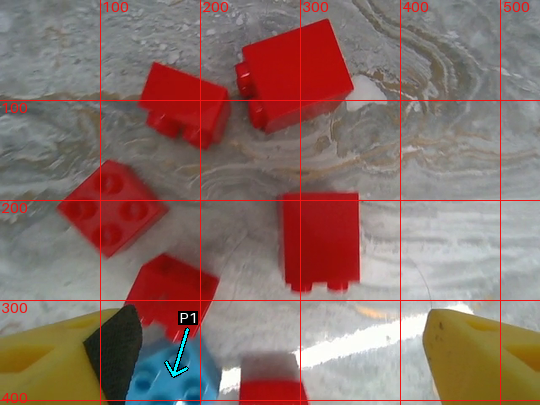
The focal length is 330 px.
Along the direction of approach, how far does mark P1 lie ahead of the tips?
Mark P1: 2.7cm.

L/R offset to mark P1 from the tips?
About 4.5cm left.

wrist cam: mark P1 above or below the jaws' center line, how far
Shift 5.8cm down to line up.

